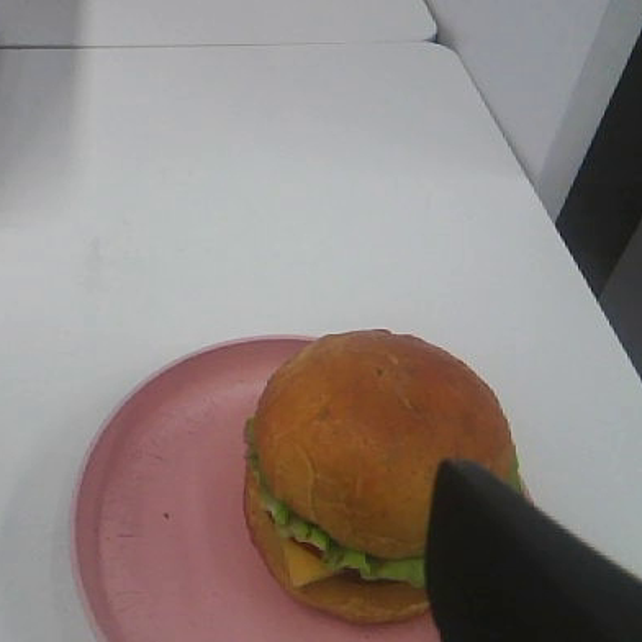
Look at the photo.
- the pink round plate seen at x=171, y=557 in-plane end effector correction: 1 centimeter to the left; 17 centimeters down
- the burger sideways correction: 7 centimeters to the right
